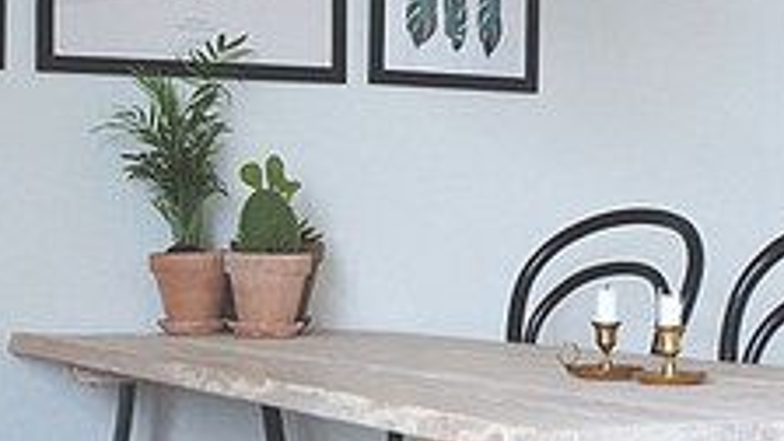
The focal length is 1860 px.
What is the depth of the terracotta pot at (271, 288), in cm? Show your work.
Edge pixels: (226, 275), (316, 275)
True size ~ 13.5 cm
Apparent size = 316 - 226 = 90 px
Distance from the camera = focal length * true size / apparent size = 1860 * 13.5 / 90 = 279.0 cm
